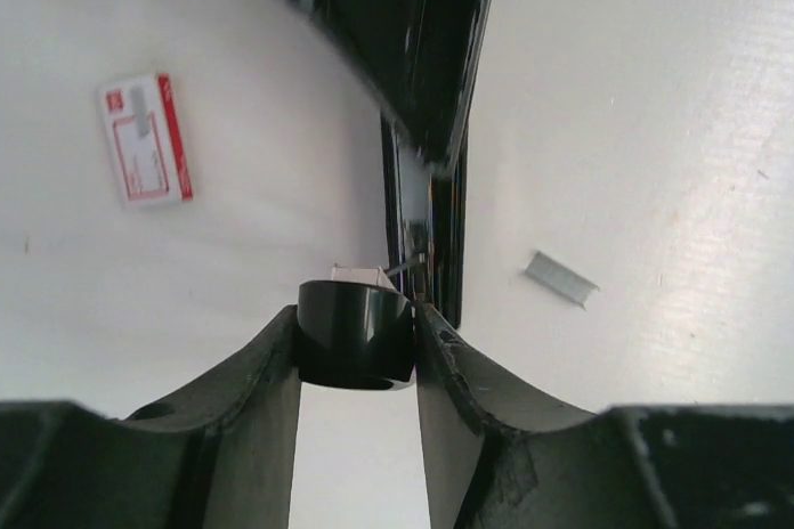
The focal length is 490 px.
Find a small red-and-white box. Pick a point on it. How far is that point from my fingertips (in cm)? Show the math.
Where the fingertips would meet: pixel (357, 316), depth ≈ 14.9 cm
Small red-and-white box: pixel (137, 106), depth ≈ 26.3 cm
Forward = object depth − fingertip depth = 26.3 − 14.9 = 11.4 cm
Right of the fingertips ≈ -12.0 cm
Down from the fingertips ≈ -10.0 cm
Distance = √(forward² + right² + down²) = √(11.4² + (-12.0)² + (-10.0)²) = 19.3 cm
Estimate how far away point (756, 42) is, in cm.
21.7
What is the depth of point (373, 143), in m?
0.26
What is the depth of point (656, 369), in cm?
25.6
